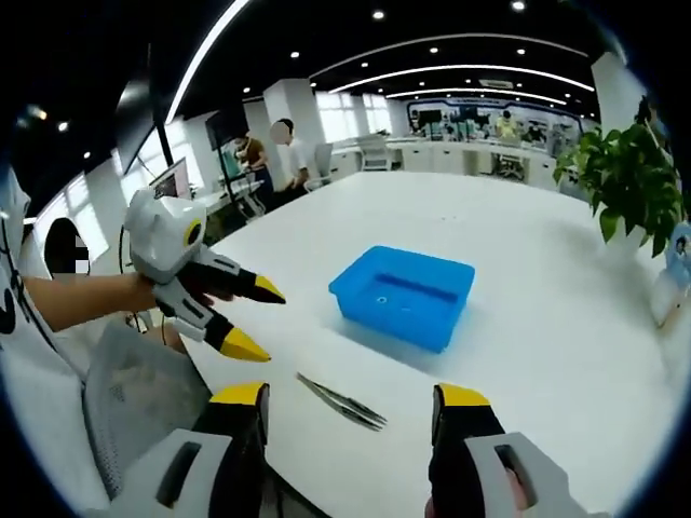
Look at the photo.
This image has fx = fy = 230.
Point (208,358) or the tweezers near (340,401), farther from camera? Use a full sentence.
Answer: Checking point (208,358) against the tweezers near (340,401), the farther from the camera turns out to be point (208,358).
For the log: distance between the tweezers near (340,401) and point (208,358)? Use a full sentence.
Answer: The distance of the tweezers near (340,401) from point (208,358) is about 22.7 cm.
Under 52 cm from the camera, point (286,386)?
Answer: Yes.
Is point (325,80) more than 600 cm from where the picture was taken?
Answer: No.
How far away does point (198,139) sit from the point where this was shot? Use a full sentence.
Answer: The estimated depth of point (198,139) from the camera is 266.4 cm.
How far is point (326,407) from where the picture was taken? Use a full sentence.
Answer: Measured from the camera, point (326,407) is 21.6 cm away.
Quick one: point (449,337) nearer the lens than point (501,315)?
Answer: Yes.
